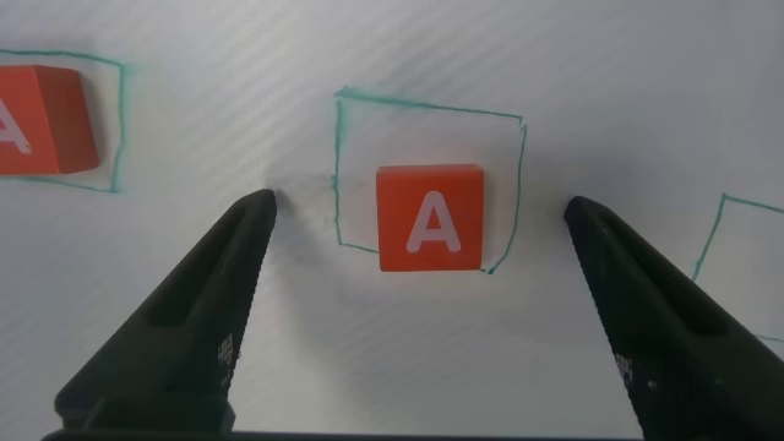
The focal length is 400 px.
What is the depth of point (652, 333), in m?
0.082
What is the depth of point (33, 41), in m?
0.117
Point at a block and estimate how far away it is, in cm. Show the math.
Pixel: (429, 195)
Opposite edges: (378, 219), (483, 216)
Size in the image = sqrt((483 - 378)**2 + (219 - 216)**2) = 105 px
Actual size ~ 3.0 cm
Depth = focal length * actual size / size in the image = 400 * 3.0 / 105 = 11.4 cm
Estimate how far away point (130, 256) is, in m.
0.134
